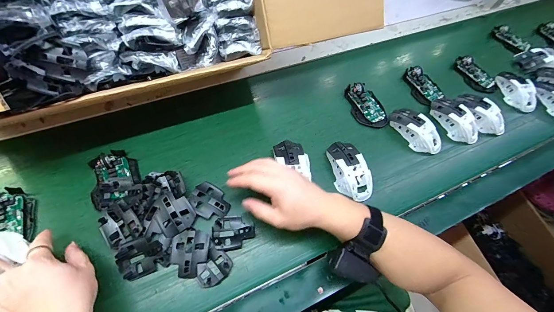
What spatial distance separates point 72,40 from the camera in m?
0.357

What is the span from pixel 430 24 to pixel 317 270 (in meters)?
0.749

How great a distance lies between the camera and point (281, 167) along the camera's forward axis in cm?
38.9

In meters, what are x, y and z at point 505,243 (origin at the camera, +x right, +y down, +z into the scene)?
(1.012, 0.389, 1.145)

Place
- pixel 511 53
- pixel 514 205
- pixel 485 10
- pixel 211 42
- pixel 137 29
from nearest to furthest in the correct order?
pixel 137 29 → pixel 211 42 → pixel 511 53 → pixel 485 10 → pixel 514 205

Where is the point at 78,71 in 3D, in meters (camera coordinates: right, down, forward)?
(-0.278, -0.118, 0.363)

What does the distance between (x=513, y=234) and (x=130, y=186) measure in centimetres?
148.9

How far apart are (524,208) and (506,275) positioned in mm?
289

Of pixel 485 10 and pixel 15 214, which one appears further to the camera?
pixel 485 10

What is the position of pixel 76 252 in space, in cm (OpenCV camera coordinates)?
(-26.5, 12.8, 34.3)

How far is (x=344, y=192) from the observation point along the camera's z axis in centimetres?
45.7

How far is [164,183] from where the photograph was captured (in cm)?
43.1

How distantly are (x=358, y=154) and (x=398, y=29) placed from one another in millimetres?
450

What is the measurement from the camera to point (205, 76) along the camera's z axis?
41.3 cm

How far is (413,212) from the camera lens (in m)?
0.467

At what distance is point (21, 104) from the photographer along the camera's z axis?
32.7 cm

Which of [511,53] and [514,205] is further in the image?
[514,205]

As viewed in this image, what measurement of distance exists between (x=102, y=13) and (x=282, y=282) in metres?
0.468

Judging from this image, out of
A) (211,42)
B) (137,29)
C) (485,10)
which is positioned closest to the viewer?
(137,29)

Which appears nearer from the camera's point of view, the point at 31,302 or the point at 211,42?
the point at 31,302

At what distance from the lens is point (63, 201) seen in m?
0.415

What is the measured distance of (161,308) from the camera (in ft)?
1.177

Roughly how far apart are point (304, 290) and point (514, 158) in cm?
51.2
